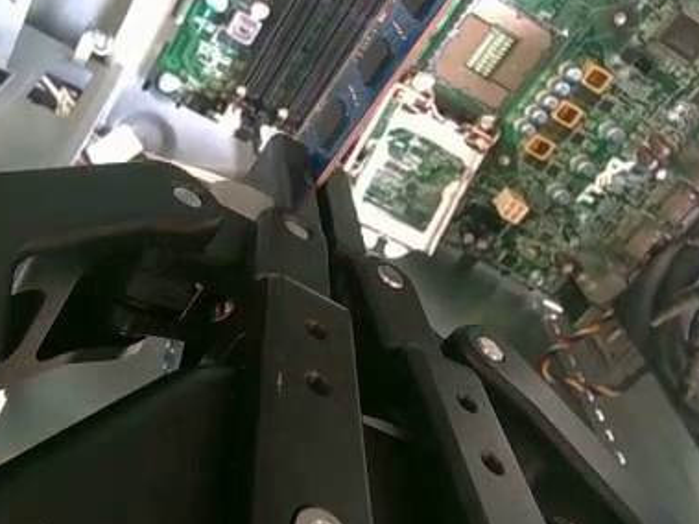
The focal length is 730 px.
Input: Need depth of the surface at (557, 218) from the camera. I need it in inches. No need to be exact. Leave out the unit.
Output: 14
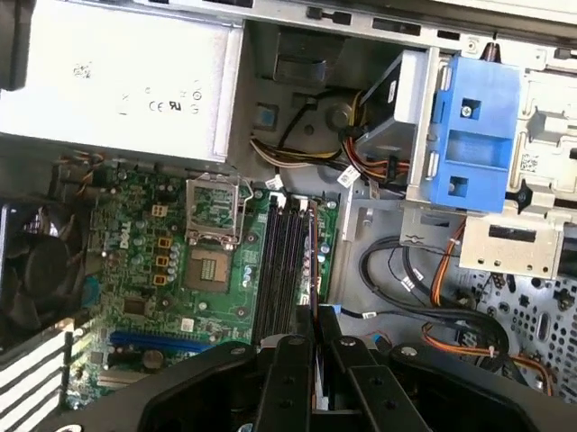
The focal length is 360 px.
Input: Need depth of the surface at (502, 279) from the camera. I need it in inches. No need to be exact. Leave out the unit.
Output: 13
